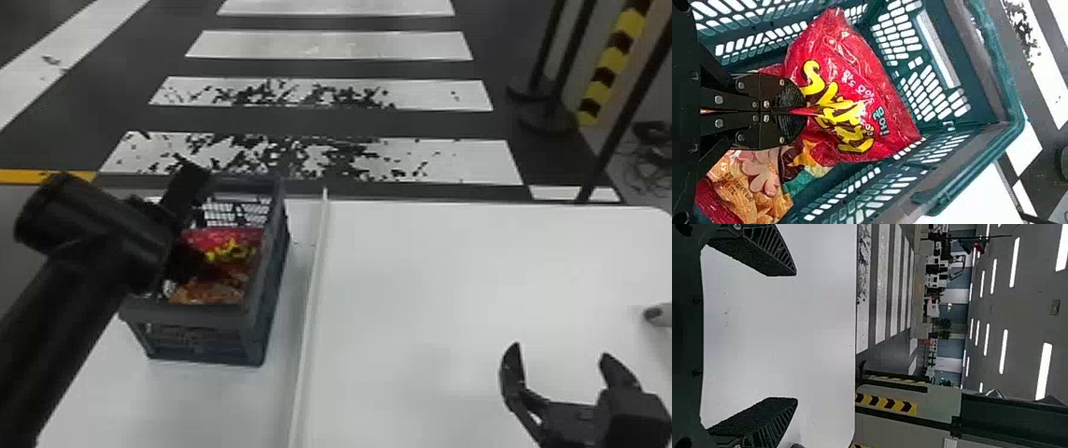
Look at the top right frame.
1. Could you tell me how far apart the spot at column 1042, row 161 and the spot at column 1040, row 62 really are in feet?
2.9
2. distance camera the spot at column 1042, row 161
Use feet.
5.4
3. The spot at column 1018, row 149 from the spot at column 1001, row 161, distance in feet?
0.8
